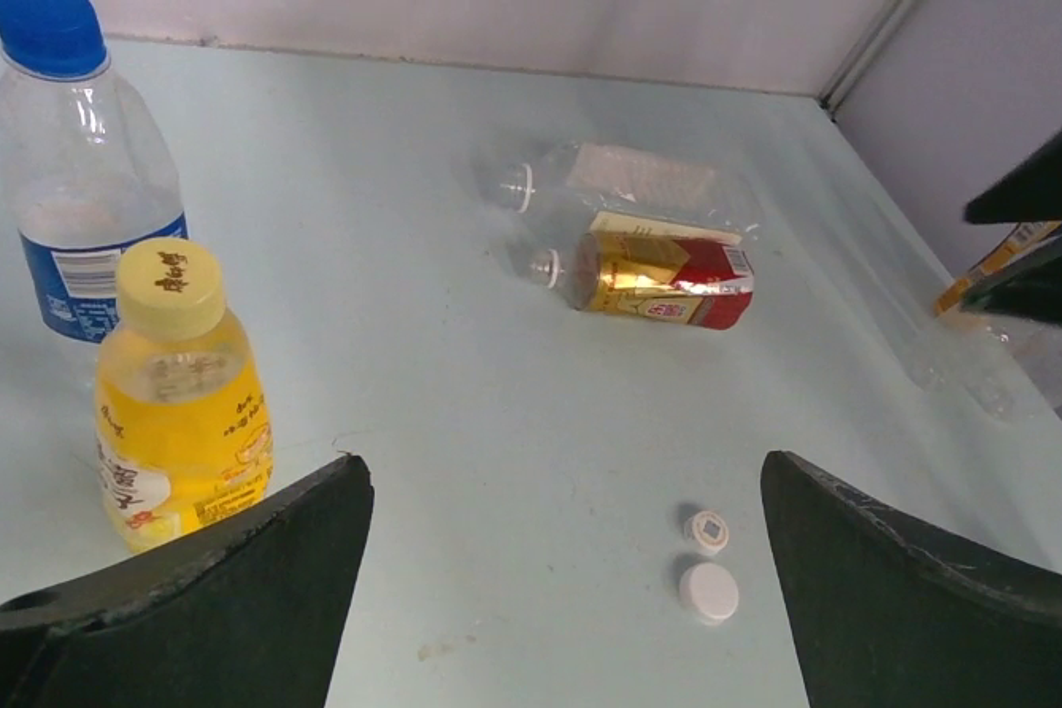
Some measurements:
the small white cap at (707, 588) measured width - 4.1 centimeters
range the small white cap at (707, 588) to the bottle at (180, 400) - 34.2 centimeters
the bottle at (180, 400) vs the small white cap at (707, 588) nearer - the bottle
